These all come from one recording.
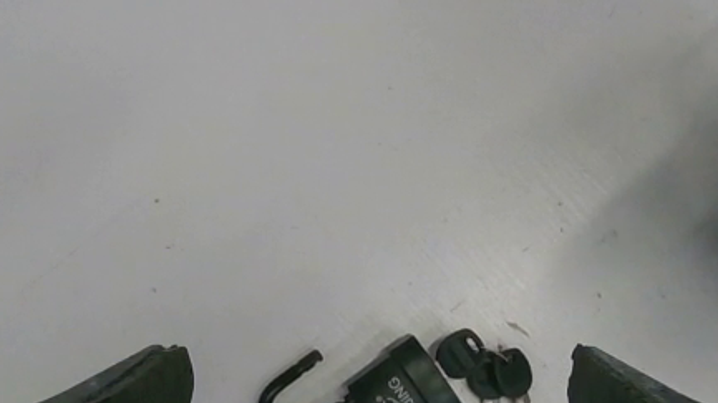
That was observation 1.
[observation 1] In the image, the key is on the right.
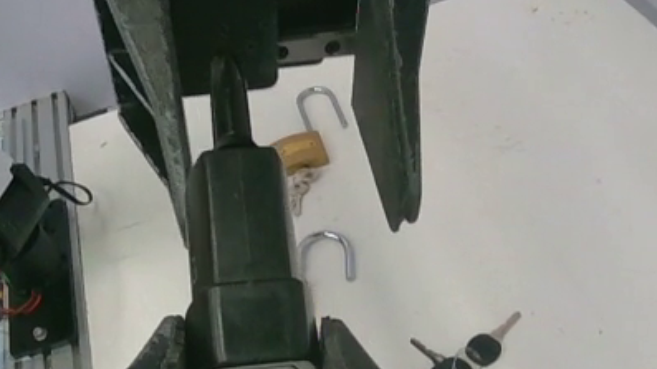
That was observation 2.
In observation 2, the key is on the right.
